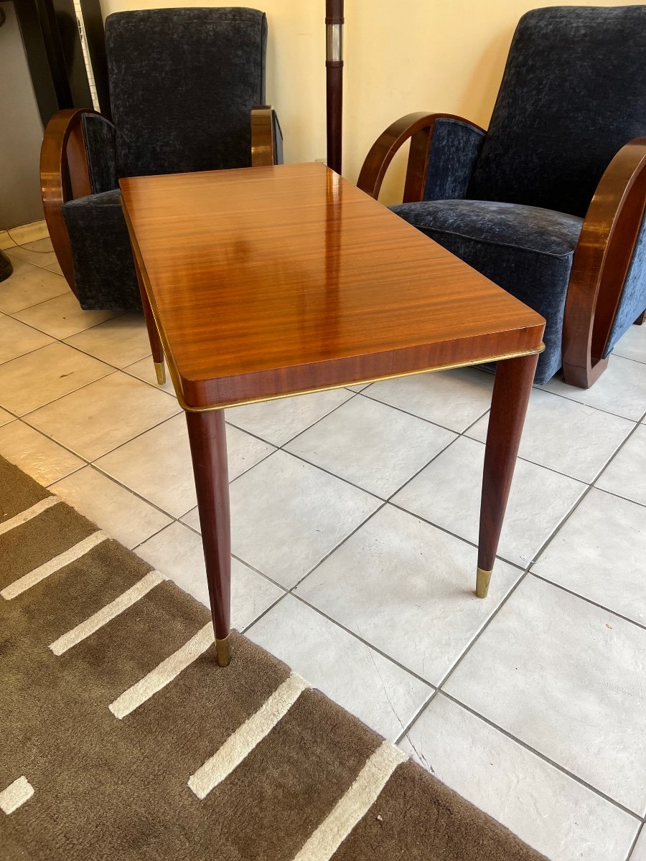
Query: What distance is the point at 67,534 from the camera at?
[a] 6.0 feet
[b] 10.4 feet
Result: [a] 6.0 feet
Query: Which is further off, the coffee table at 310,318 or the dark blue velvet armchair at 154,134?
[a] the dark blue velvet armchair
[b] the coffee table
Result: [a] the dark blue velvet armchair
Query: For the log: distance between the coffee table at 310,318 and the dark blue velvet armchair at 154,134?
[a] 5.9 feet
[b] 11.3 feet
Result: [a] 5.9 feet
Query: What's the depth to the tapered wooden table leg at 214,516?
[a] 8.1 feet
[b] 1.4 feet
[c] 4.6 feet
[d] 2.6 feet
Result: [c] 4.6 feet
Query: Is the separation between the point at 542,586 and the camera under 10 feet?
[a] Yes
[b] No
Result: [a] Yes
